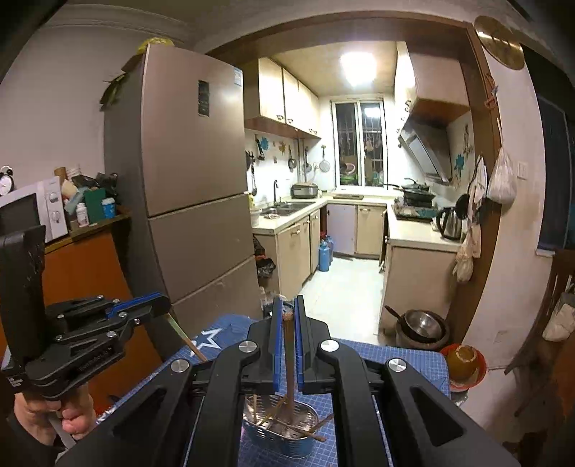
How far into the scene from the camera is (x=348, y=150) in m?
3.043

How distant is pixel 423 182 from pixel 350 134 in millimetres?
1278

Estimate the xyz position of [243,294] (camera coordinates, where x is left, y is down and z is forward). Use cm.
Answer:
(23.7, 27.3, 118.6)

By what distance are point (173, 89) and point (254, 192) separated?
1640 millimetres

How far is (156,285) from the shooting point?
0.795 metres

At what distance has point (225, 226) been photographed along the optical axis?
1.005m

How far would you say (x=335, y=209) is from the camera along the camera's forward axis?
2843 mm

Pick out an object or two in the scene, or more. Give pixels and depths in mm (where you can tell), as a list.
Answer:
- tall fridge [187, 187]: 781 mm
- orange cabinet [90, 272]

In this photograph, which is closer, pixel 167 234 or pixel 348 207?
pixel 167 234

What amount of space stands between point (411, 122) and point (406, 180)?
2.432 ft

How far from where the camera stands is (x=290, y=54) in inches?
57.89

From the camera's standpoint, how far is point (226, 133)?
91.0 centimetres

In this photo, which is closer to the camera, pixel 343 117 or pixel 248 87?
pixel 248 87

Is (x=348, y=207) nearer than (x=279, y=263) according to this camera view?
No

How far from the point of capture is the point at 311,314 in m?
1.904

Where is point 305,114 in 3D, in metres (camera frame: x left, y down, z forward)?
(-0.221, -1.561, 2.330)

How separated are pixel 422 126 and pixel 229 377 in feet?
6.666

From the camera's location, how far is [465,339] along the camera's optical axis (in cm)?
92.6
